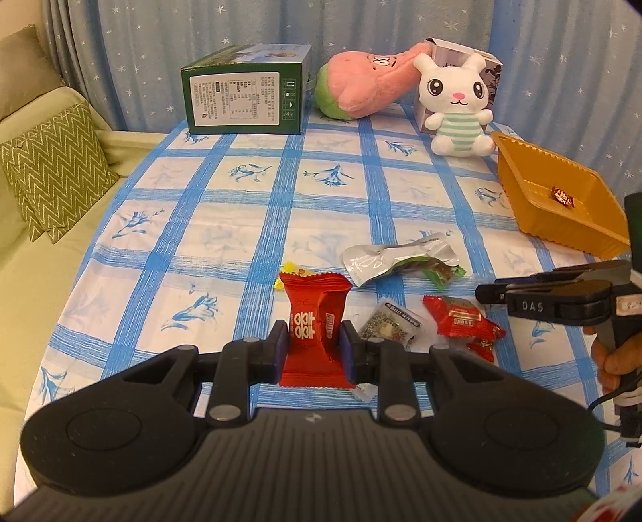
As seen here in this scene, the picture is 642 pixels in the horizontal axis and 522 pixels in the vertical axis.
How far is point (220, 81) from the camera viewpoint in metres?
0.409

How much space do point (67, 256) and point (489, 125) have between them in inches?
49.84

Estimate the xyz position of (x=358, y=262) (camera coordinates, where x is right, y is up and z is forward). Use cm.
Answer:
(4.3, -0.8, 28.9)

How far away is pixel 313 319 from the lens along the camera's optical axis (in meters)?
0.143

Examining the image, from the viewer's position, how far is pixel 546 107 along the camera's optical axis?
540 mm

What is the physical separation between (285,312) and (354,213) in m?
0.153

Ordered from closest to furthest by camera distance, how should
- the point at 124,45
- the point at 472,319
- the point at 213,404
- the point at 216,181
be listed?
1. the point at 213,404
2. the point at 472,319
3. the point at 216,181
4. the point at 124,45

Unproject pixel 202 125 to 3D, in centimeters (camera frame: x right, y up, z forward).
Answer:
(-19.5, 22.7, 46.5)

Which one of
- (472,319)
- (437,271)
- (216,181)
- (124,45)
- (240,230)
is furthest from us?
(124,45)

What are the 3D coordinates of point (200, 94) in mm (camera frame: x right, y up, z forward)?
(-188, 268, 424)

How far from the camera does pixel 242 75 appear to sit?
0.403 m

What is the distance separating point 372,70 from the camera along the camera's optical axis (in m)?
0.465

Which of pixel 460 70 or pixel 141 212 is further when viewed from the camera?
pixel 460 70

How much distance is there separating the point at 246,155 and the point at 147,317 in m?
0.281

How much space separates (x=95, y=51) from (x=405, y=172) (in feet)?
4.098

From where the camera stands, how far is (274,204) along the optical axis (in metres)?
0.353

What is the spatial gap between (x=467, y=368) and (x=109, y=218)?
41.1 cm

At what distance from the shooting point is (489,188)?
0.407 m

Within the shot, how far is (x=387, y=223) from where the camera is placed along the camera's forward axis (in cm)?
34.2

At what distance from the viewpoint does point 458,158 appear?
1.518 ft

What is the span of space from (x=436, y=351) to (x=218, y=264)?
9.65 inches

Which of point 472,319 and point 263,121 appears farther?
point 263,121

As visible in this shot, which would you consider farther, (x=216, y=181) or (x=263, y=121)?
(x=263, y=121)
